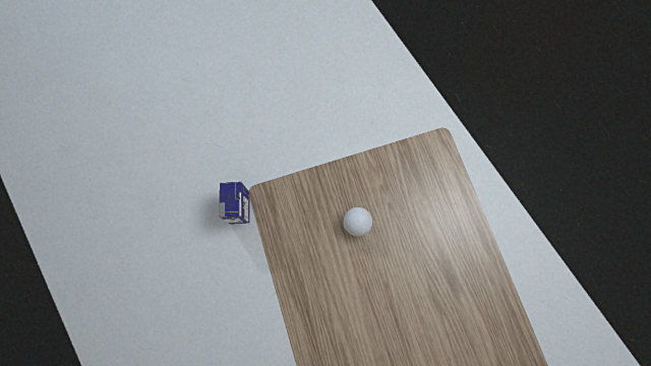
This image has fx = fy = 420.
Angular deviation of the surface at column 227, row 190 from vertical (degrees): 90 deg
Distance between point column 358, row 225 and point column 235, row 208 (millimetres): 162 millimeters
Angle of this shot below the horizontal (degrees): 76 deg
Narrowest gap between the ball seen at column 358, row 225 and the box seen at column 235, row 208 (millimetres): 133 millimeters
